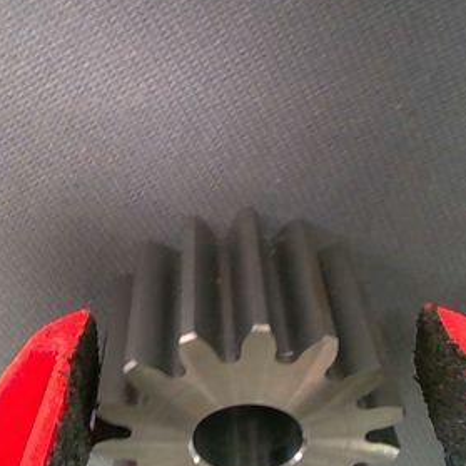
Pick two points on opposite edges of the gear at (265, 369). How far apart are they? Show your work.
Real size ≈ 3.6 cm
Edge pixels: (106, 360), (383, 377)
Size in pixels = √((383 - 106)² + (377 - 360)²) = 278 px
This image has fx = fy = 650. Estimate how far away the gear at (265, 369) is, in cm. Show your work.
Distance = focal length × real size / size in pixels = 650 × 3.6 / 278 = 8.4 cm
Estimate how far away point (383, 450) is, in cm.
8.8
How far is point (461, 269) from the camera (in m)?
0.10
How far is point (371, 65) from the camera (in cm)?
8.3
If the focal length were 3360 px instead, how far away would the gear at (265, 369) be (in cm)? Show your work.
Distance = focal length × real size / size in pixels = 3360 × 3.6 / 278 = 43.5 cm
